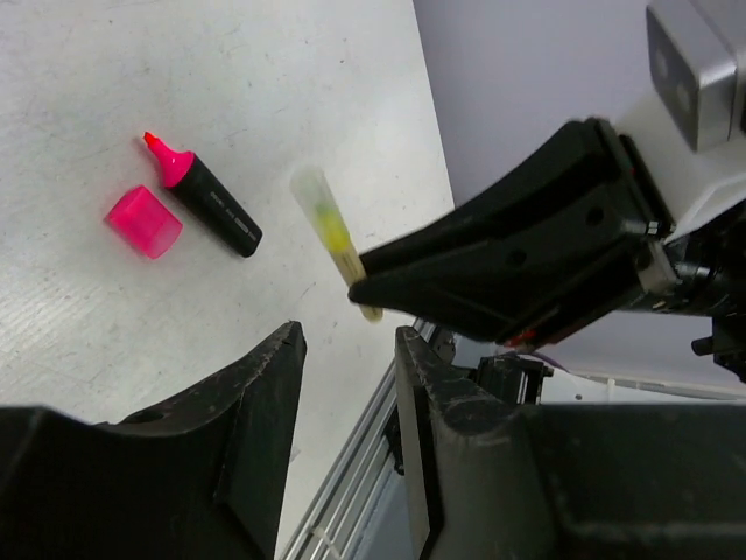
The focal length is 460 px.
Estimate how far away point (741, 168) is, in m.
0.15
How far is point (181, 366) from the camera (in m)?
0.27
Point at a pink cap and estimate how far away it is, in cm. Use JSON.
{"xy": [138, 216], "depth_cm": 23.3}
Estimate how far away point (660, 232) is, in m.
0.17
